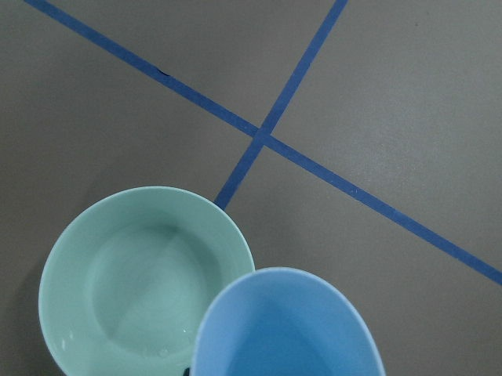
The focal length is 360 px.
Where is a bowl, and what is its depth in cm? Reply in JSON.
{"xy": [279, 321], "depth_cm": 15.0}
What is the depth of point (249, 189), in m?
0.279
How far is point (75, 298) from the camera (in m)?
0.225
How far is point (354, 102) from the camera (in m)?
0.314
